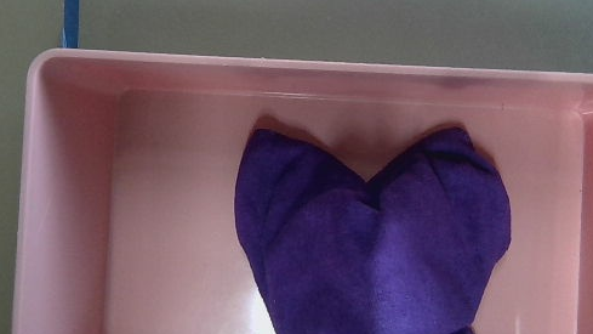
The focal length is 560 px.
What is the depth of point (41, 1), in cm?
37.7
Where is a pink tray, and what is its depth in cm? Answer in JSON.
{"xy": [138, 310], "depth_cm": 36.5}
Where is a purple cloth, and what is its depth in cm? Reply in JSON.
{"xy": [374, 270], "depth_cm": 27.9}
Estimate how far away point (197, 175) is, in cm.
36.7
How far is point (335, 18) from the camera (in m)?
0.372
